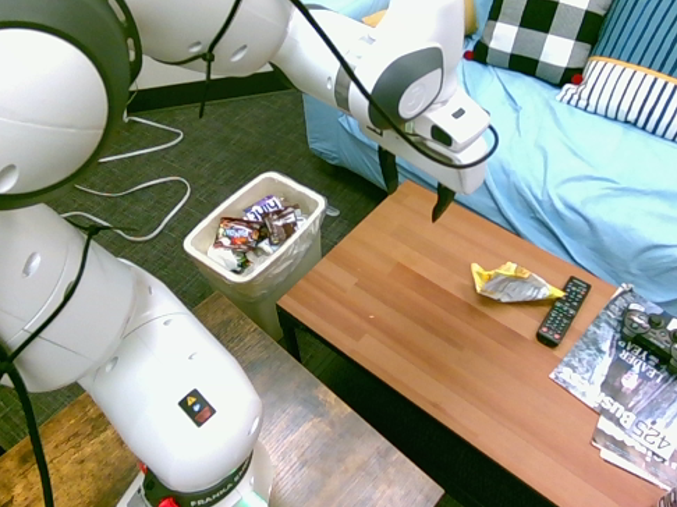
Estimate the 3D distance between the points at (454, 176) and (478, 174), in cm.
3.0
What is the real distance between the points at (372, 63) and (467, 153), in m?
0.185
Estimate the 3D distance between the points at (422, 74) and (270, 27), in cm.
22.4
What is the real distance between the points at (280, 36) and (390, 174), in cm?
45.9
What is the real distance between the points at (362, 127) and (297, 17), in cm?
41.2
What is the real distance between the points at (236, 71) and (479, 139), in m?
0.371
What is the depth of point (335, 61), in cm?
56.3
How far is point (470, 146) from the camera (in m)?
0.665
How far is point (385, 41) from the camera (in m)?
0.549
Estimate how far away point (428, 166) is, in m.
0.728
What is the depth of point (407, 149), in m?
0.741
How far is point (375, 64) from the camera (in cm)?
54.0
